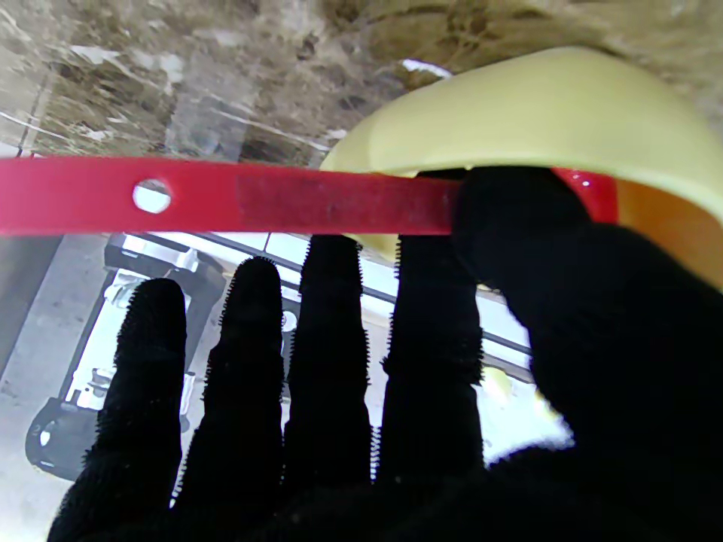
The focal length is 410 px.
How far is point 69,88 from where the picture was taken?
177 mm

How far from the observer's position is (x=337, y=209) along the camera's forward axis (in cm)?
9.0

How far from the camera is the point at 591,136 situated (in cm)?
7.7

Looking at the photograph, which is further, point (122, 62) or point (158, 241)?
point (158, 241)

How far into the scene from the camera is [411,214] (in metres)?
0.098

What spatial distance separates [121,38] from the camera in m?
0.130

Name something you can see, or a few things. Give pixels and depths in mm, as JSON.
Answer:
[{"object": "yellow bowl", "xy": [532, 127], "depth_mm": 79}, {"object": "red scoop", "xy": [217, 196], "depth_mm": 76}]

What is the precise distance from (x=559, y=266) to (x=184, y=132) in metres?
0.186

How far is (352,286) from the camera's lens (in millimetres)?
118

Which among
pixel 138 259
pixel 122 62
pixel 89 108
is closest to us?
pixel 122 62

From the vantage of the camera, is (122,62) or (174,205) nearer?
(174,205)

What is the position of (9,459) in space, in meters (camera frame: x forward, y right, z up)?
(0.320, -0.298, -0.161)

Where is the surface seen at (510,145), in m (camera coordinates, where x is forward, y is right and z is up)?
(0.080, 0.028, 0.024)

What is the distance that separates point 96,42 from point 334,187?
0.117 m

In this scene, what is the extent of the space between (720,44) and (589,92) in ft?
0.102

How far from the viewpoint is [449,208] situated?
0.333ft

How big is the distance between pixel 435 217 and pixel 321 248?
3.4cm

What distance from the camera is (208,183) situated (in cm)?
7.5
